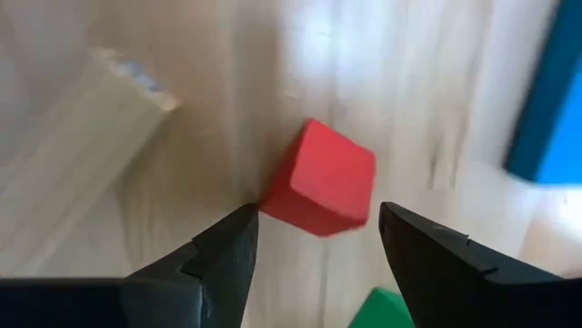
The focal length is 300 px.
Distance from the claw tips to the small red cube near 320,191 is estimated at 2 cm.
